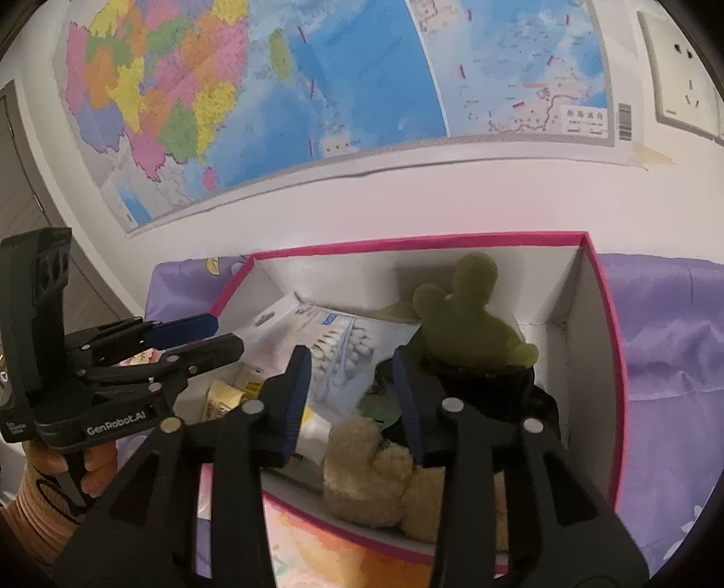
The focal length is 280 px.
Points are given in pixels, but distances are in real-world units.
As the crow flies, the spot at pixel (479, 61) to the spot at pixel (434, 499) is 24 cm.
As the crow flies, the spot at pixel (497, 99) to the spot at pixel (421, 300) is 15 cm.
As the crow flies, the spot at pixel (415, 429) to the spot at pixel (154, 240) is 63 cm.
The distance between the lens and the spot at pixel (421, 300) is 18 cm.
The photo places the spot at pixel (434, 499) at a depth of 9 cm.
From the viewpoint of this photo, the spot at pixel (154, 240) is 50 cm away.
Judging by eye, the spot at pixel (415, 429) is 7 cm from the camera.
